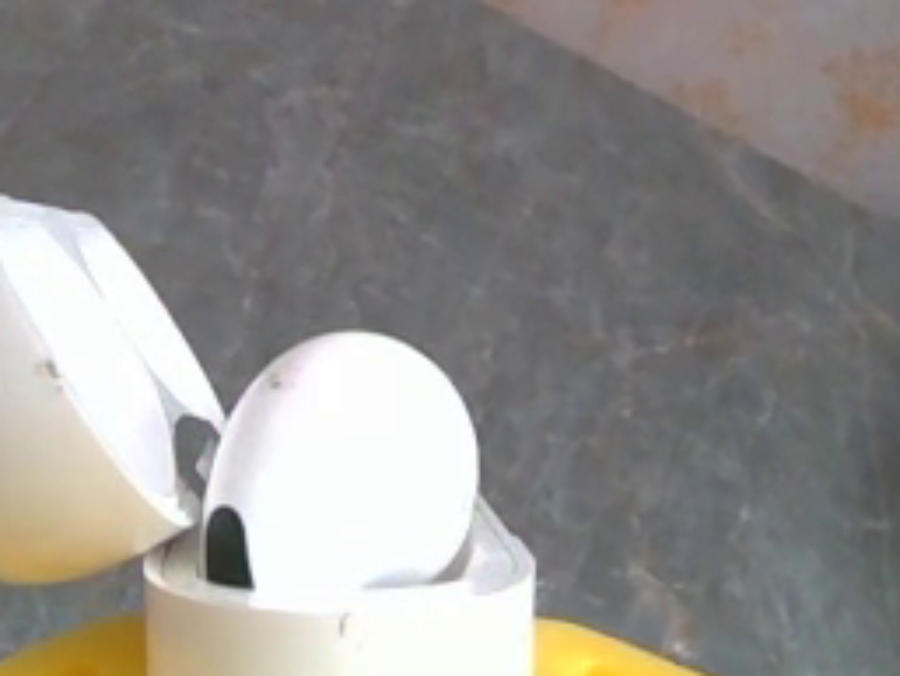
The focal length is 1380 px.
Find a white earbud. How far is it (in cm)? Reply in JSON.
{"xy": [344, 478], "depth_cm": 7.2}
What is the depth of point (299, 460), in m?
0.072
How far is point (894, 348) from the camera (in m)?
0.585
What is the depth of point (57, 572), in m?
0.072
